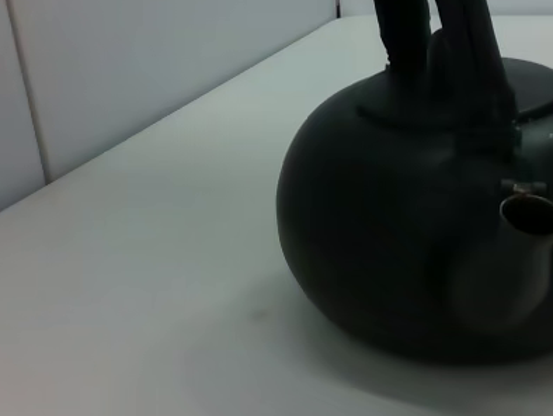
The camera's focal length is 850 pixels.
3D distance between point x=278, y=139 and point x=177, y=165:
2.7 in
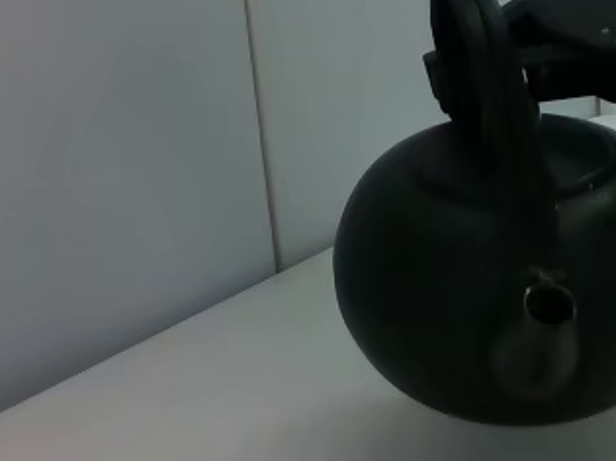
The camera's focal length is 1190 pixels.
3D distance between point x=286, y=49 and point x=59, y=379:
8.8 in
